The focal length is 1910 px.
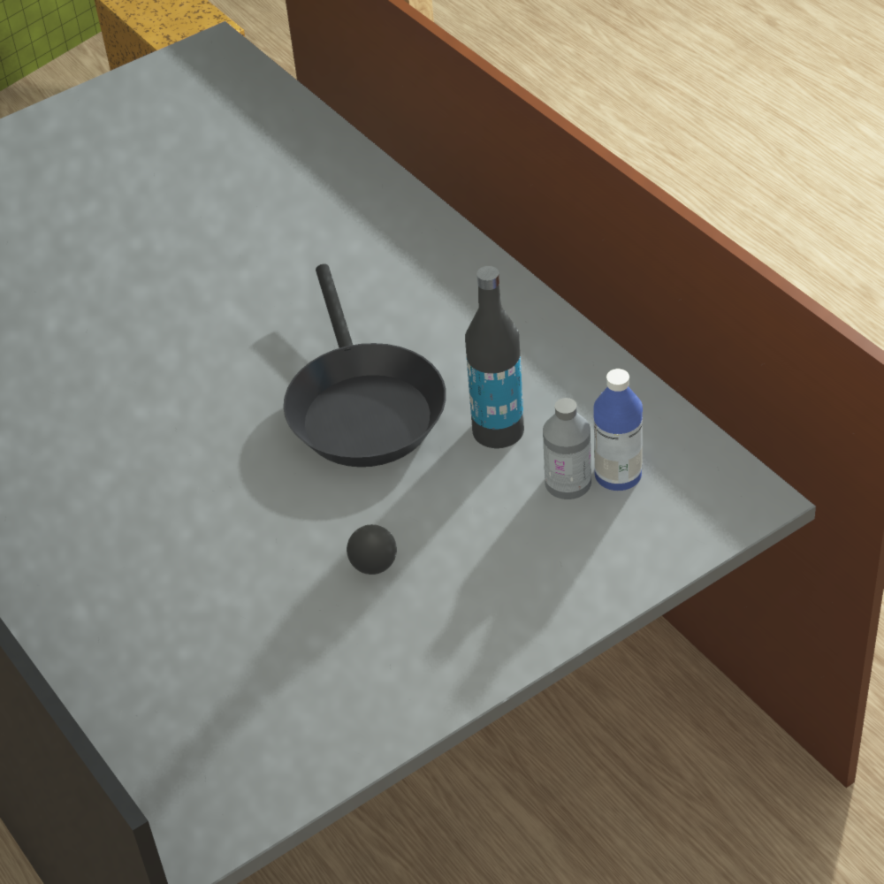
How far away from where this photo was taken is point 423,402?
284.8 cm

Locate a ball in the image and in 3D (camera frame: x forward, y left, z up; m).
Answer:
(371, 549), at (2.576, 0.095, -0.145)

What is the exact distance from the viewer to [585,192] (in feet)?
10.07

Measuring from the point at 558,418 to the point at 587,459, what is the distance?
0.268ft

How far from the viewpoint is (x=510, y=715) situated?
3427 millimetres

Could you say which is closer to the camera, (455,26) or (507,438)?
(507,438)

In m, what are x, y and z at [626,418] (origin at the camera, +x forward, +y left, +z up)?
(2.606, -0.251, 0.032)

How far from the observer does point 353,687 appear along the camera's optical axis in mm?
2490

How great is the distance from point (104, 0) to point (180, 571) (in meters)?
2.15

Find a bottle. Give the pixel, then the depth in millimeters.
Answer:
[567,452], 2629 millimeters

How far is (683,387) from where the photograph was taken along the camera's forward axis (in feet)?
10.16

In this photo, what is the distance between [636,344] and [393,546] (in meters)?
0.75

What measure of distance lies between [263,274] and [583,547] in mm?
782

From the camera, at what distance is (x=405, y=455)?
2.78 m

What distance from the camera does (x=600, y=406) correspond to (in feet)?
8.58

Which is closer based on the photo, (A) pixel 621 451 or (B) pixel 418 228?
(A) pixel 621 451

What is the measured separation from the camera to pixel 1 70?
488.5 cm

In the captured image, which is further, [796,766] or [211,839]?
[796,766]

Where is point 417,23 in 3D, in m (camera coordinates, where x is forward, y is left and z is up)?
(3.279, 0.042, 0.717)
